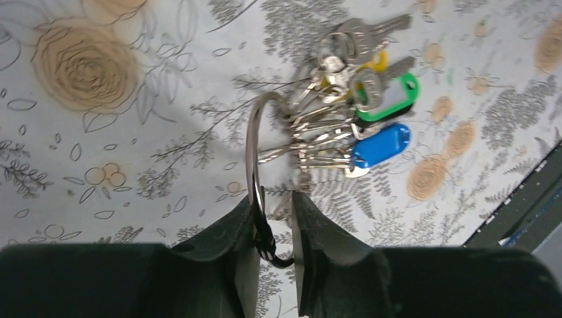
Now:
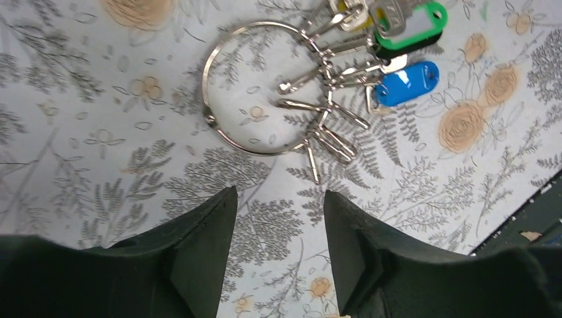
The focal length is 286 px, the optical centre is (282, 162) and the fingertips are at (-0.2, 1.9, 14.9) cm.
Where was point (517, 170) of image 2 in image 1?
[469, 208]
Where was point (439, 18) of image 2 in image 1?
[412, 89]
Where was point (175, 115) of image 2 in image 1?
[142, 200]
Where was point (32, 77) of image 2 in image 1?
out of view
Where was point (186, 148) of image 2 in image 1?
[157, 231]
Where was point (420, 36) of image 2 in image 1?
[395, 107]
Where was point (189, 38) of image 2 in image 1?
[156, 120]
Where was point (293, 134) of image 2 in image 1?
[272, 203]
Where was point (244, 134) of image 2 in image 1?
[221, 210]
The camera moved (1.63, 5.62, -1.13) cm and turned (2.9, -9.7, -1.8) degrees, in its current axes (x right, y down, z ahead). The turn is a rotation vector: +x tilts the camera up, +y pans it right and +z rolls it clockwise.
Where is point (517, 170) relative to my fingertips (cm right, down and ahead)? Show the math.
Same point in image 1: (469, 208)
Lens distortion: small
With the camera's turn undone = (469, 208) rotated by (-2.9, 9.7, 1.8) degrees = (548, 238)
Disparity in y = 238 - 170 = 68 px
Pixels from centre = 238 - 162 = 76 px
Depth = (focal length * move down - pixels from centre * move ahead) / disparity = (286 * 5.62 - 76 * (-1.13)) / 68 = (1607.32 - (-85.88)) / 68 = 1693.2 / 68 = 24.9 cm
Right of the camera: about 20.8 cm
Down from the camera: about 0.8 cm
From the fingertips = (right, down, depth) - fingertips = (20.8, 0.8, 24.9) - (-0.2, 1.9, 14.9) = (21.0, -1.1, 10.0) cm
If I closed now, would that point be between the fingertips? no
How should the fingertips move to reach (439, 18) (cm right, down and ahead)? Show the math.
Same point in image 1: (412, 89)
Lens distortion: small
With the camera's turn undone = (412, 89) rotated by (-2.9, 9.7, 1.8) degrees = (476, 103)
Disparity in y = 103 - 18 = 85 px
Pixels from centre = 103 - 162 = -59 px
Depth = (focal length * move down - pixels from centre * move ahead) / disparity = (286 * 5.62 - (-59) * (-1.13)) / 85 = (1607.32 - 66.67) / 85 = 1540.65 / 85 = 18.1 cm
Right of the camera: about 10.1 cm
Down from the camera: about -9.2 cm
From the fingertips = (right, down, depth) - fingertips = (10.1, -9.2, 18.1) - (-0.2, 1.9, 14.9) = (10.3, -11.1, 3.2) cm
If I closed now, would that point be between the fingertips? no
